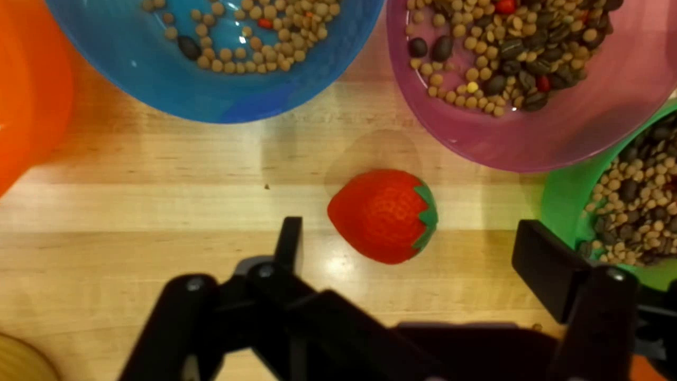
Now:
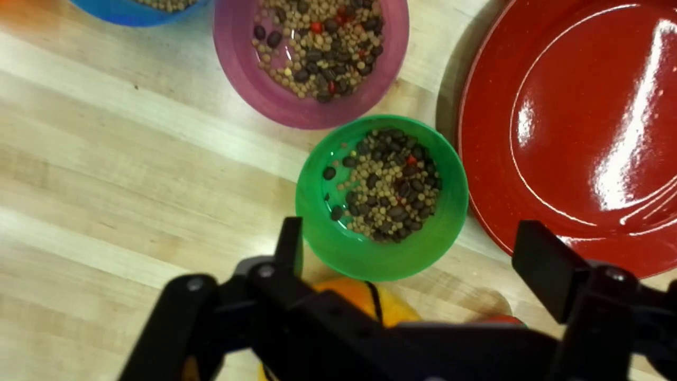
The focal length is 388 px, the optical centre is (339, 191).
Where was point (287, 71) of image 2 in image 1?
[472, 85]
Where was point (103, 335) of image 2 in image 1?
out of view
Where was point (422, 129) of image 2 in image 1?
out of view
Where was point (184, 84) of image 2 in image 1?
[330, 159]
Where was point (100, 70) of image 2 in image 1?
[213, 183]
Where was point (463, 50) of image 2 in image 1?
out of view
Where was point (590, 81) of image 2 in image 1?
out of view
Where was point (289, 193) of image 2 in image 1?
[505, 245]
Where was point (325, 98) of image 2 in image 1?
[536, 104]
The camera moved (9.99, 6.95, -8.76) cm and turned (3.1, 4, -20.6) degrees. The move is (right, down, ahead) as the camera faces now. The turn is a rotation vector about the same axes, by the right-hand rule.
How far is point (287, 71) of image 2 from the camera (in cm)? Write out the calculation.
Same point in image 1: (472, 85)
Lens distortion: small
With the camera's turn undone = (472, 85) rotated by (-3.1, -4, 20.6) degrees = (466, 156)
Parallax in x = 466 - 287 = 179 px
Pixels from centre = 466 - 339 = 127 px
Depth = (focal length * move right - pixels from centre * move ahead) / parallax = (388 * 9.99 - 127 * (-8.76)) / 179 = (3876.12 - (-1112.52)) / 179 = 4988.64 / 179 = 27.9 cm
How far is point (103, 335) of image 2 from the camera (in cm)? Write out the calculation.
Same point in image 1: out of view, so can't triangulate
Estimated depth ≈ 34.5 cm
